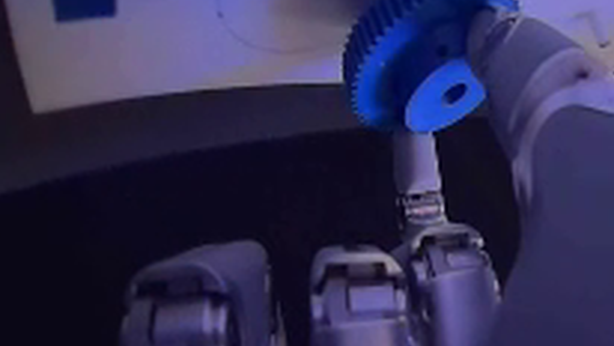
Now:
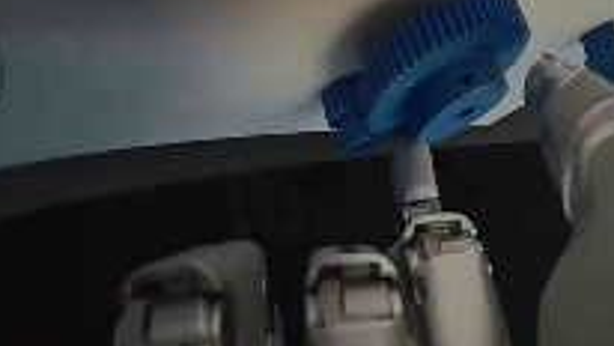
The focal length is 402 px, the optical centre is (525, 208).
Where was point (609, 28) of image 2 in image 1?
out of view
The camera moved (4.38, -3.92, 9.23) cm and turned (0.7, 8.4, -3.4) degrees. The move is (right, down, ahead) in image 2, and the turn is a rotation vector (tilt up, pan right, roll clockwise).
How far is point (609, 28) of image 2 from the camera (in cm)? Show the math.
Same point in image 1: out of view, so can't triangulate
Depth ≈ 19.2 cm
